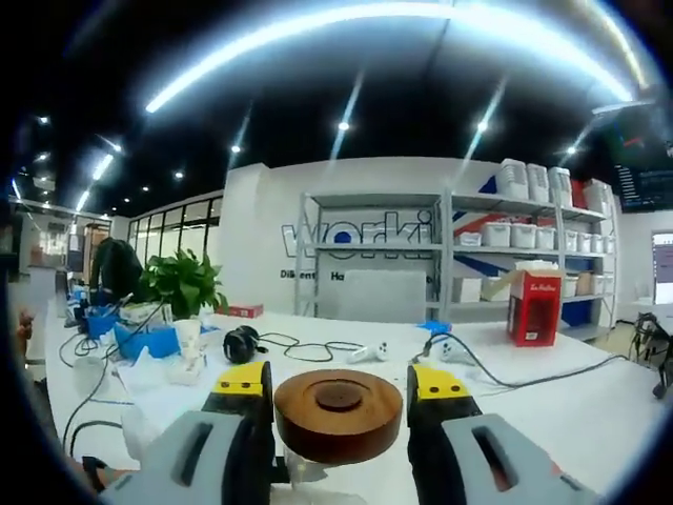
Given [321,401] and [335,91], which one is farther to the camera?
[335,91]

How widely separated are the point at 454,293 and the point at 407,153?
6.106ft

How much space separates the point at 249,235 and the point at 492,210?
10.414ft

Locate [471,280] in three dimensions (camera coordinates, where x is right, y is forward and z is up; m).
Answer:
(1.166, 1.863, -0.197)

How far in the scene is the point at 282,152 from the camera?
2.939 m

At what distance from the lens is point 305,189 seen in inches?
116.10

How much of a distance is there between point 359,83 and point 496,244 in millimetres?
2073

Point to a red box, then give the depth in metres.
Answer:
[533,306], 0.528 metres

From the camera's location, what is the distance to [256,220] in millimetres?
2898

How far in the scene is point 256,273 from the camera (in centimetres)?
289.9

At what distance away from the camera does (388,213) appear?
8.747 ft

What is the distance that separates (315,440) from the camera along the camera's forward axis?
0.264ft

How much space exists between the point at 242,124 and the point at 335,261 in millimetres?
2147

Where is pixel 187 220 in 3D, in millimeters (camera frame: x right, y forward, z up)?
(-3456, 3884, 845)

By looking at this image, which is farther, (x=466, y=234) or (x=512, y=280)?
(x=466, y=234)

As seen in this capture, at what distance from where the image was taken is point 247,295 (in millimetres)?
2838

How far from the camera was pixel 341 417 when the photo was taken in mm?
95

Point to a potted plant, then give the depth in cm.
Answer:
[181, 289], 53.1 cm

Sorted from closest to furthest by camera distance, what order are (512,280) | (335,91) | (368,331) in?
1. (512,280)
2. (368,331)
3. (335,91)

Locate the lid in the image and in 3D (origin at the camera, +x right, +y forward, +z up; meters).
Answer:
(338, 411), at (-0.005, 0.100, -0.082)
